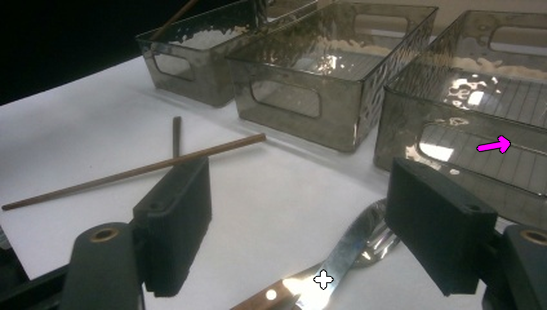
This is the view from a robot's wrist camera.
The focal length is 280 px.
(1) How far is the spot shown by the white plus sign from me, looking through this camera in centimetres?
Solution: 17.2 cm
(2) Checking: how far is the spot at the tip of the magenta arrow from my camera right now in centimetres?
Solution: 17.1 cm
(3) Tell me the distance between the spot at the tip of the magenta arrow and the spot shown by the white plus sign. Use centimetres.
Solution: 14.1 cm
